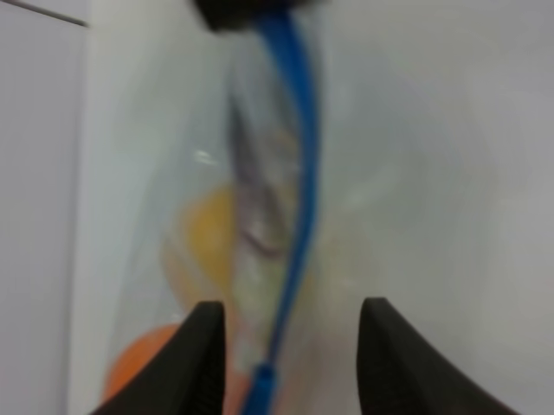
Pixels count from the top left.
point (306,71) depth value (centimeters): 30.7
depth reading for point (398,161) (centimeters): 25.6
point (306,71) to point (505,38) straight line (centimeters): 11.6
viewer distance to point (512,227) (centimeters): 21.4
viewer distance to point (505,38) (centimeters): 22.2
